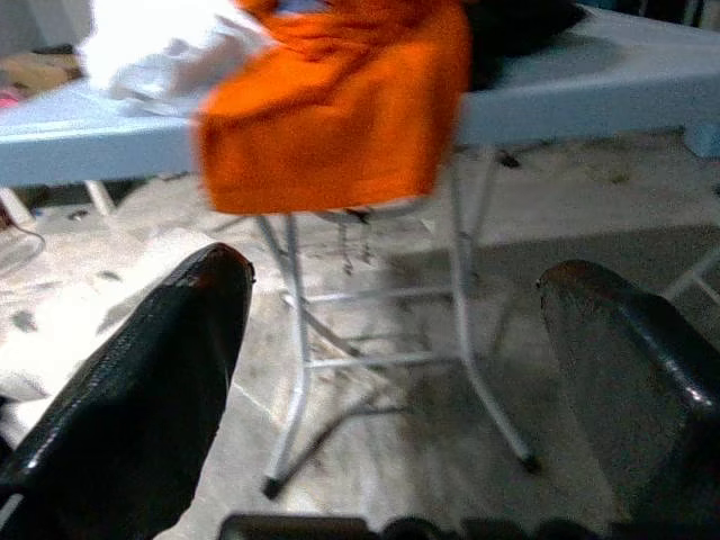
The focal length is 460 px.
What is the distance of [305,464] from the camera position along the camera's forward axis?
92.1 centimetres

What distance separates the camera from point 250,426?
100.0cm

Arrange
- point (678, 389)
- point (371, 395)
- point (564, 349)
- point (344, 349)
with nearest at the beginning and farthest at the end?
point (678, 389) → point (564, 349) → point (371, 395) → point (344, 349)

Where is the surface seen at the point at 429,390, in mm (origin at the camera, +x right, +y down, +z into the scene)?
(155, 282, 1030)

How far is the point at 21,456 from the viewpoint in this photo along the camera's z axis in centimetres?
5.5

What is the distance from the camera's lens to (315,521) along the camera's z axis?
4.8cm

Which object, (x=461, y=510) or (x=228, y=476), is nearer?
(x=461, y=510)

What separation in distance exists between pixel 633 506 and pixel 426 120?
31.7cm

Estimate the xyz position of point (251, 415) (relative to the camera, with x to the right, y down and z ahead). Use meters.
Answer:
(-0.245, 0.336, 1.021)

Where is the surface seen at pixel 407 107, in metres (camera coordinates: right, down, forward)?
(0.036, -0.123, 0.351)

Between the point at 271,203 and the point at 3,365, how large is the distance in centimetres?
126.7

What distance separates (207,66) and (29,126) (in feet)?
0.653

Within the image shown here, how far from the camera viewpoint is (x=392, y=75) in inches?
13.87

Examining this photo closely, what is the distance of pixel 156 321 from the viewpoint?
0.221ft

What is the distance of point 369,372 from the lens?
3.573ft

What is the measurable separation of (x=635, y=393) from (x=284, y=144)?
33.7cm

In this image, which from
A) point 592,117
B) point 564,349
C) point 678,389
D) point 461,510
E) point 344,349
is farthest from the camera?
point 344,349

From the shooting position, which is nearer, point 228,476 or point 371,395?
point 228,476

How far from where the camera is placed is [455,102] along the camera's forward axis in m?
0.355

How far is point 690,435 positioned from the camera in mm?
60

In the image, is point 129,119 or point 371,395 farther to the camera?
point 371,395

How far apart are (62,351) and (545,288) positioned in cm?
145.2

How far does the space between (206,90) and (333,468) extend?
0.763 metres
